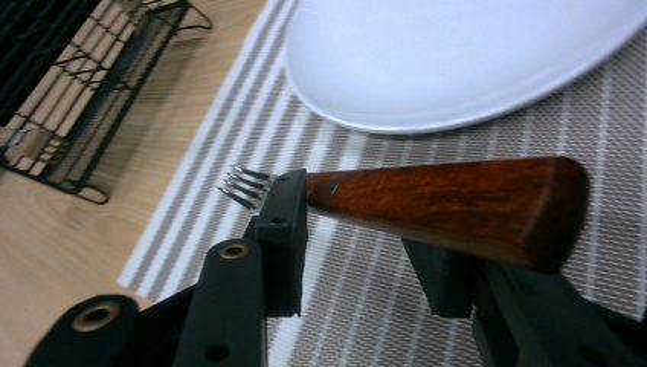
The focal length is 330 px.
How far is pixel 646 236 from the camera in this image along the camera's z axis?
110 mm

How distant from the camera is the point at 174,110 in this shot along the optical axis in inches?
11.83

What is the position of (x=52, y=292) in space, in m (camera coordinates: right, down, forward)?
(-0.214, 0.086, 0.261)

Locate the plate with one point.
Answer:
(458, 62)

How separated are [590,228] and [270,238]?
116 millimetres

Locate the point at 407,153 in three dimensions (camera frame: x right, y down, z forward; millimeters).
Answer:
(43, -15, 167)

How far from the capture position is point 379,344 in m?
0.134

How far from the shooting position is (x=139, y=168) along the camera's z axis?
283 millimetres

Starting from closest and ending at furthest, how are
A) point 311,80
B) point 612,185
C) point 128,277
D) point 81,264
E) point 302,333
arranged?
1. point 612,185
2. point 302,333
3. point 311,80
4. point 128,277
5. point 81,264

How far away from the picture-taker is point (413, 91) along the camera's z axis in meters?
0.176

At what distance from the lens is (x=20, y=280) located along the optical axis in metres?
0.293

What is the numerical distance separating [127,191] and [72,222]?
7.2 cm

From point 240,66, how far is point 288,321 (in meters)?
0.214

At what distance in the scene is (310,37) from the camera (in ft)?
0.744

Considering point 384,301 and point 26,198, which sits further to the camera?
point 26,198

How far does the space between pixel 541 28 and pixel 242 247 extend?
0.176 m

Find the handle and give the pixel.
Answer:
(443, 202)

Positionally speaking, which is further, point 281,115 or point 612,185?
point 281,115

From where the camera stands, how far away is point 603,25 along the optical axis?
0.134 m
